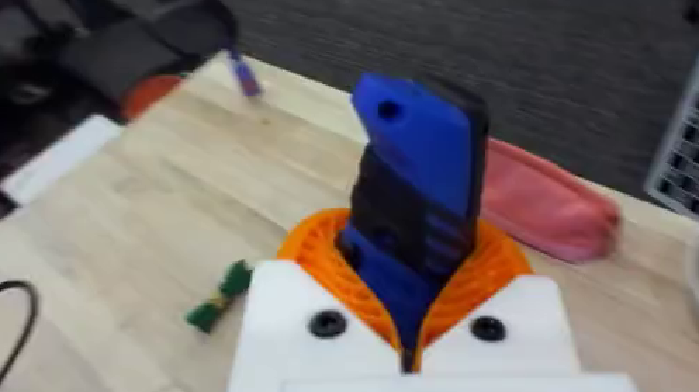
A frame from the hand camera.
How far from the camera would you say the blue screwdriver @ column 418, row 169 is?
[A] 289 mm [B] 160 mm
B
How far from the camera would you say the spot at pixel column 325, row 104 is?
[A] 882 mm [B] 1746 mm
A
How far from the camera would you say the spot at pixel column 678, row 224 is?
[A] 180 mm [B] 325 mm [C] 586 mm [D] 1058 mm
C
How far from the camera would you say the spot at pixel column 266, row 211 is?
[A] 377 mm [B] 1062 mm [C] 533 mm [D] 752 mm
D
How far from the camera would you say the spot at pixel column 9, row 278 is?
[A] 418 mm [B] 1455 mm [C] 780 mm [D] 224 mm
C
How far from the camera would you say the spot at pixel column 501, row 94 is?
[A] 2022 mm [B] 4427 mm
A
